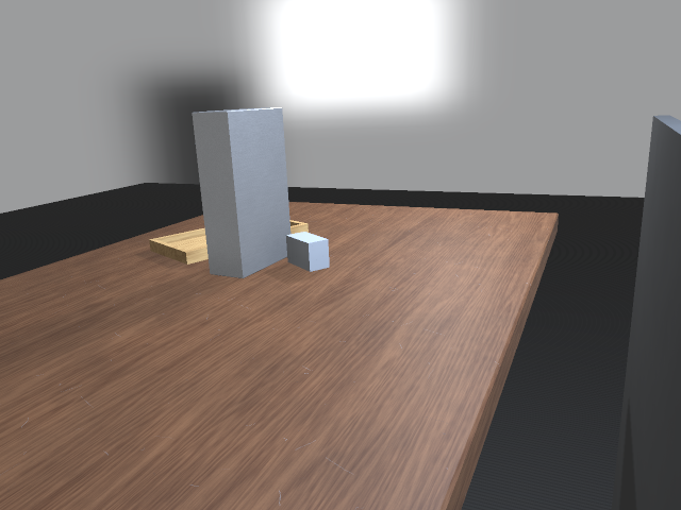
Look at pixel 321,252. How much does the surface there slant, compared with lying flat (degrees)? 90 degrees
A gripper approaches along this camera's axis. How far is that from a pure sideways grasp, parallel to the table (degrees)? 16 degrees
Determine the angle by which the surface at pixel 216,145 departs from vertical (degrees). 0 degrees
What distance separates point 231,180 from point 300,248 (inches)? 4.3 inches
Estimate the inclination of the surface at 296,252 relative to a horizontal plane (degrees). 90 degrees
